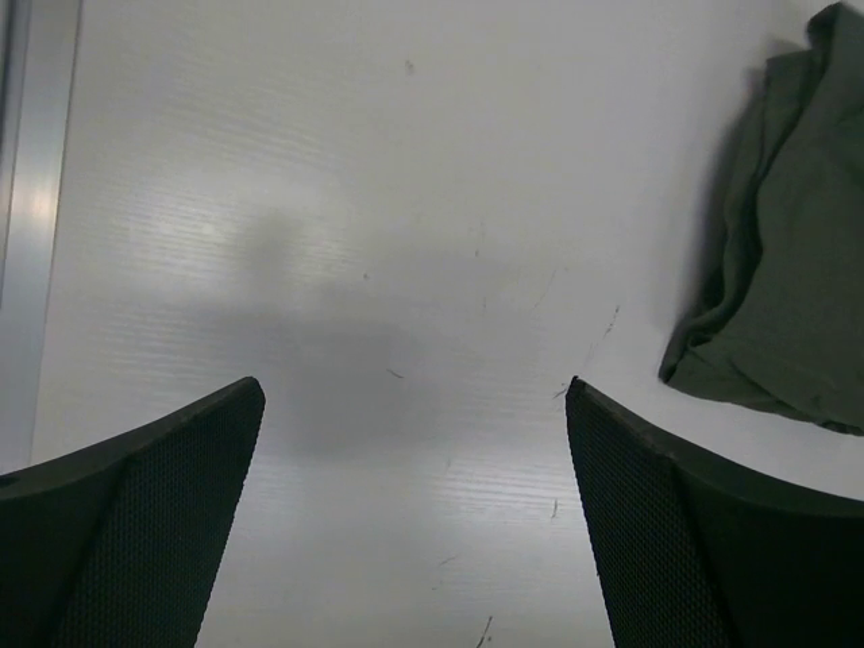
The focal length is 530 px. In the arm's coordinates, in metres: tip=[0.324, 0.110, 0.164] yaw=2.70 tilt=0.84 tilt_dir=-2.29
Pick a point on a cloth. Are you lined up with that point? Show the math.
Cloth: pixel (772, 340)
Spot straight below the gripper: (341, 332)
Gap right in the picture ≈ 0.269 m
Gap up in the picture ≈ -0.008 m
Picture right, in the arm's axes = (cos(yaw), sin(yaw)) = (cos(2.70), sin(2.70)) = (-0.904, 0.427)
Picture up, in the arm's axes = (-sin(yaw), cos(yaw)) = (-0.427, -0.904)
Move = gap right × picture right + gap up × picture up = 0.269 × (-0.904, 0.427) + (-0.008) × (-0.427, -0.904) = (-0.240, 0.122) m
Goal = tip + move = (0.324, 0.110) + (-0.240, 0.122) = (0.084, 0.232) m
Length of the move = √((-0.240)² + 0.122²) = 0.269 m
Lined up (within 0.02 m)? 0.269 ≥ 0.02, so no
